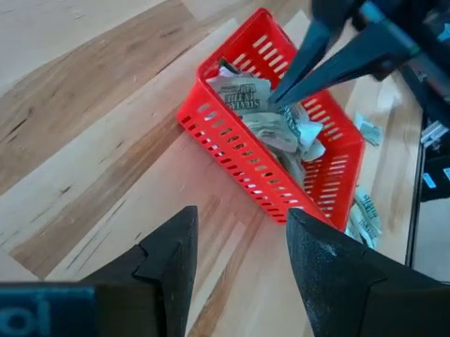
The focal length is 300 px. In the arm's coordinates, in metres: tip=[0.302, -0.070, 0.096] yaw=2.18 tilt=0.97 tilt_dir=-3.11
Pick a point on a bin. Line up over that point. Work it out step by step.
Bin: pixel (235, 154)
Where the gripper would land: (132, 255)
Offset right in the picture ≈ 0.053 m
Offset up in the picture ≈ 0.070 m
Picture right, in the arm's axes = (cos(yaw), sin(yaw)) = (cos(2.18), sin(2.18)) = (-0.572, 0.820)
Picture up, in the arm's axes = (-sin(yaw), cos(yaw)) = (-0.820, -0.572)
Move = offset right · picture right + offset up · picture up = 0.053 · (-0.572, 0.820) + 0.070 · (-0.820, -0.572) = (-0.088, 0.003) m
Target = tip + move = (0.302, -0.070) + (-0.088, 0.003) = (0.214, -0.067) m
Length of the move = √((-0.088)² + 0.003²) = 0.088 m
Lined up before the move (within 0.02 m)? 0.088 ≥ 0.02, so no
